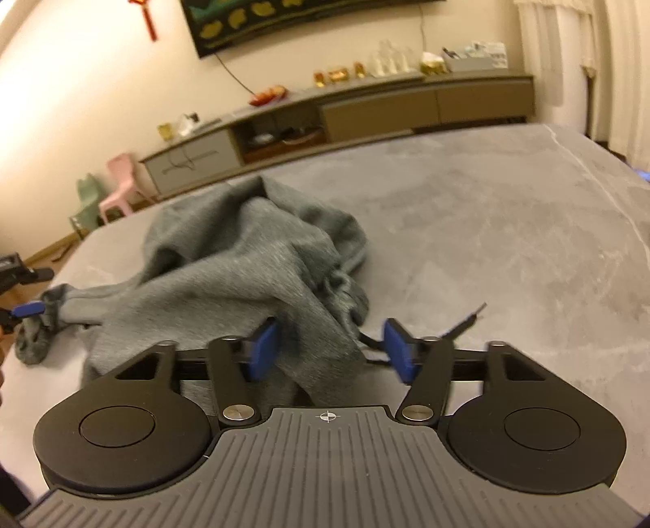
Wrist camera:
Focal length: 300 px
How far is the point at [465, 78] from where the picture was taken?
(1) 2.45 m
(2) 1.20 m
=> (2)
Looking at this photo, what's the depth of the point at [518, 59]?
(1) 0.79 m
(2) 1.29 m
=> (2)
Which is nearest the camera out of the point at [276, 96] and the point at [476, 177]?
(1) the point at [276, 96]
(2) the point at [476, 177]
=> (2)
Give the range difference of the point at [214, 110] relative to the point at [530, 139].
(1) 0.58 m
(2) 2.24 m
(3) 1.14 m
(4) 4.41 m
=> (3)
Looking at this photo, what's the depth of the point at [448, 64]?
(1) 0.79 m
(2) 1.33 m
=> (2)
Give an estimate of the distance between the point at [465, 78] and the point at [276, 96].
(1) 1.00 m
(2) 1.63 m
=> (1)
